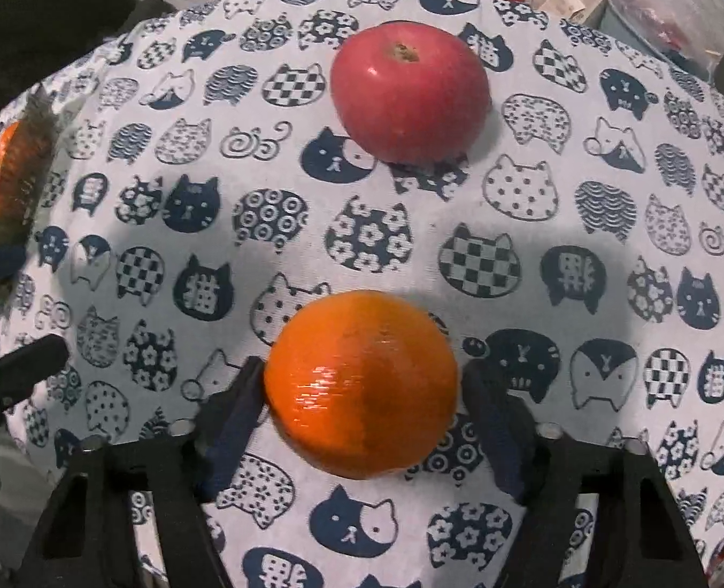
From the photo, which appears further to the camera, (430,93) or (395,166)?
(395,166)

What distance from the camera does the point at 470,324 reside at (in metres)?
0.143

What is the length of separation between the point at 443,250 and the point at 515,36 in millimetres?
150

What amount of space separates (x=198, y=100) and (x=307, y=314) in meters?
0.178

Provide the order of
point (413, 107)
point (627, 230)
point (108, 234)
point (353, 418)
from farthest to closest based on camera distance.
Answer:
point (108, 234), point (627, 230), point (413, 107), point (353, 418)

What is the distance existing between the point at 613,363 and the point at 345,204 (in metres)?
0.158

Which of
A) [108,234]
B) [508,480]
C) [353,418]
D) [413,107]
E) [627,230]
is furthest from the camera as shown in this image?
[108,234]

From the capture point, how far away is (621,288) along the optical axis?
13.2cm

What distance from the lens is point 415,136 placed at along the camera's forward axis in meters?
0.120

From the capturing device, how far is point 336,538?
12.0cm

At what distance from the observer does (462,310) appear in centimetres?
14.4

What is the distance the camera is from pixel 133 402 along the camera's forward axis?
146 mm

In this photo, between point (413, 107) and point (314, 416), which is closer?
point (314, 416)

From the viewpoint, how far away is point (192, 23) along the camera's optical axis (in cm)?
17.5

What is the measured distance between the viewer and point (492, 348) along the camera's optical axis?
0.140 meters

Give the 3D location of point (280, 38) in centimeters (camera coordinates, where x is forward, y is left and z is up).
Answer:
(16.8, 5.5, 17.1)

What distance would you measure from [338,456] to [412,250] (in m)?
0.097

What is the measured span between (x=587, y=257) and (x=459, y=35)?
5.87 inches

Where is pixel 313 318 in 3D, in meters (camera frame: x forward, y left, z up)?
(0.103, 0.015, -0.008)

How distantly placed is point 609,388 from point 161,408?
230 mm

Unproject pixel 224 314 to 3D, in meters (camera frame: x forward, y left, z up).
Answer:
(0.155, 0.069, -0.011)

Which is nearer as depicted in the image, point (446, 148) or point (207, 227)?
point (446, 148)

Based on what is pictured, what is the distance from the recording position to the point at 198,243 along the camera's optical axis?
162mm
